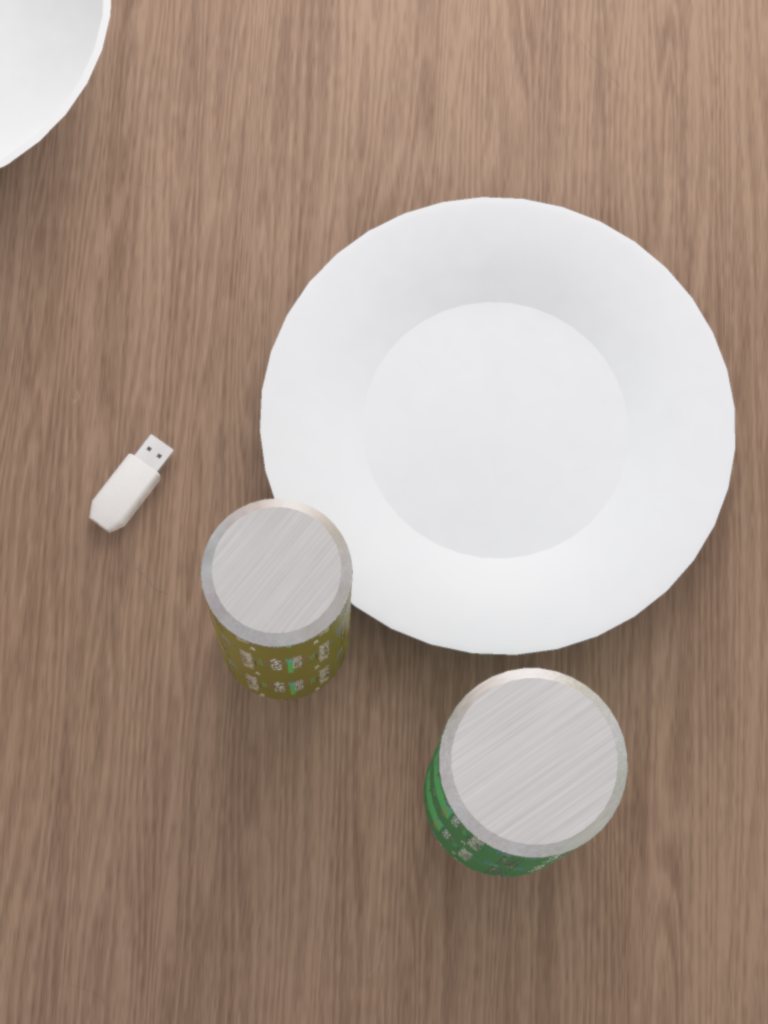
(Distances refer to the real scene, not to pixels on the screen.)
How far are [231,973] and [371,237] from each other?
0.311 meters

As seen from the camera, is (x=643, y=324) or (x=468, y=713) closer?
(x=468, y=713)

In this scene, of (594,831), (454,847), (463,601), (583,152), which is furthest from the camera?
(583,152)

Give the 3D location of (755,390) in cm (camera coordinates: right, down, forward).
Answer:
(16.0, -5.2, 85.1)

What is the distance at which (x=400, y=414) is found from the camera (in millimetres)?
840

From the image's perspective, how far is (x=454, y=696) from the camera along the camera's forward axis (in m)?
0.816

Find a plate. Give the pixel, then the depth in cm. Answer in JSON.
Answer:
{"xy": [501, 423], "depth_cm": 84.0}

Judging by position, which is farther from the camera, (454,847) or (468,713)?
(454,847)

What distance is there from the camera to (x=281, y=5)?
0.888 metres

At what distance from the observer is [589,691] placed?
698mm

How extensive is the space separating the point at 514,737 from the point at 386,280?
0.240 m

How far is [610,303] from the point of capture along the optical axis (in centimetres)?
84.8

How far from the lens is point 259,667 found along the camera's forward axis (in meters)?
0.736

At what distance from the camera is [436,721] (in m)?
0.813

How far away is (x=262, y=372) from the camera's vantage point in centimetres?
84.7

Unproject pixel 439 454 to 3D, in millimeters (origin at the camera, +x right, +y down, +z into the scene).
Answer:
(23, -24, 836)

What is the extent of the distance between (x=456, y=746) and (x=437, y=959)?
0.461 ft

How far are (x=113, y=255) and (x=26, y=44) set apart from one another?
10.5 cm
